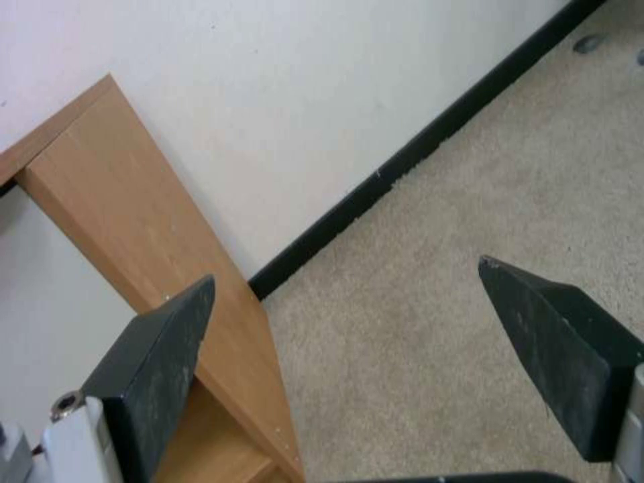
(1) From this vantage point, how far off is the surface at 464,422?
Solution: Roughly 440mm.
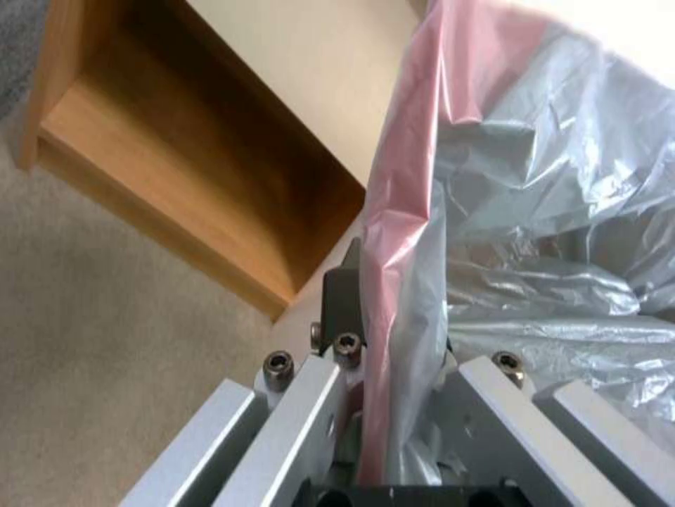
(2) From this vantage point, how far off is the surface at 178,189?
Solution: Roughly 469mm.
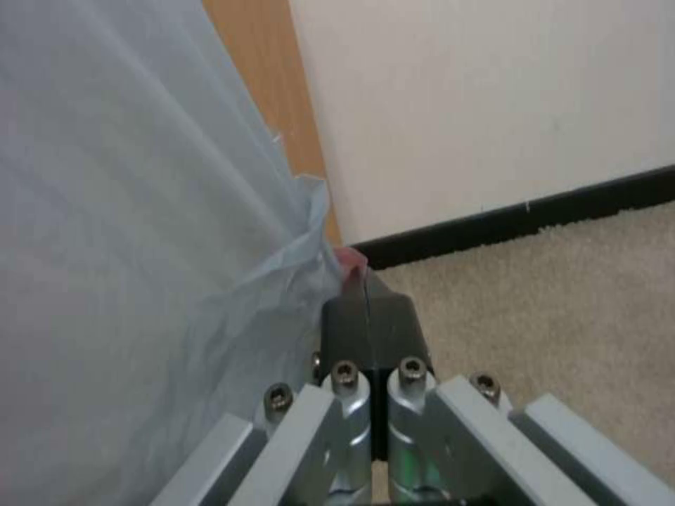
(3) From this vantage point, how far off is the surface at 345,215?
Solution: Roughly 714mm.
